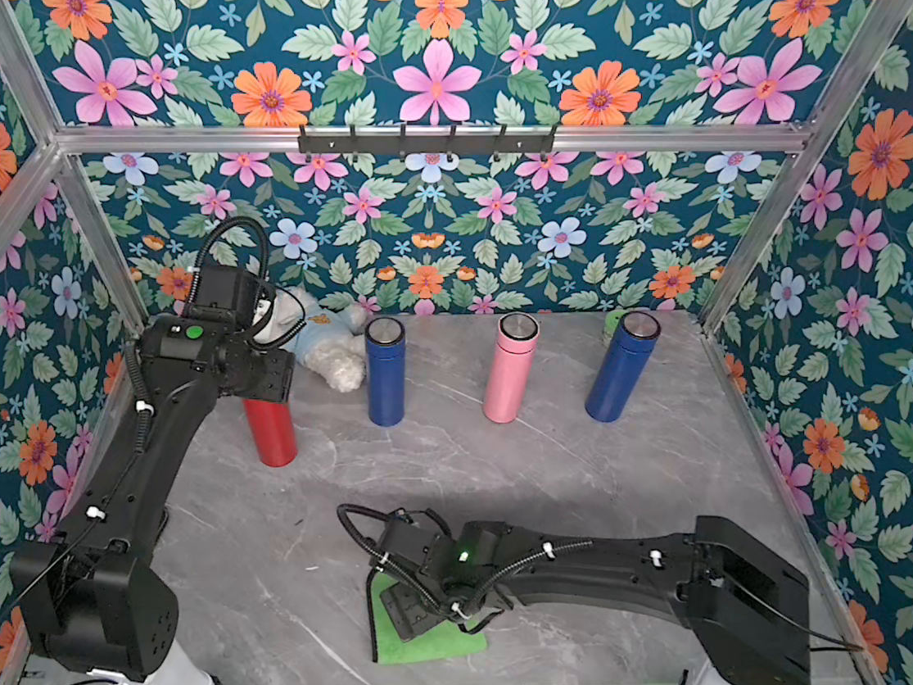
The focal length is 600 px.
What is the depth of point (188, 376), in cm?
53.5
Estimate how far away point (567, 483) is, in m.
0.991
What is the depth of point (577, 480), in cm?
99.3
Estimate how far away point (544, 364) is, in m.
1.158
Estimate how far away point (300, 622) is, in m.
0.855
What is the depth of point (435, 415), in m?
1.075
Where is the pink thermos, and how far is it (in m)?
(510, 363), 0.950 m
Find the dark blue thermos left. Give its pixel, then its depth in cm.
(386, 363), 94.8 cm
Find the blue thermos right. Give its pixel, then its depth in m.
(624, 363), 0.977 m
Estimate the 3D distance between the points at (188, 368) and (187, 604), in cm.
48.9
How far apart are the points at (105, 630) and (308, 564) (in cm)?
48.4
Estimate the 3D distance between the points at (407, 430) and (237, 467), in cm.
29.7
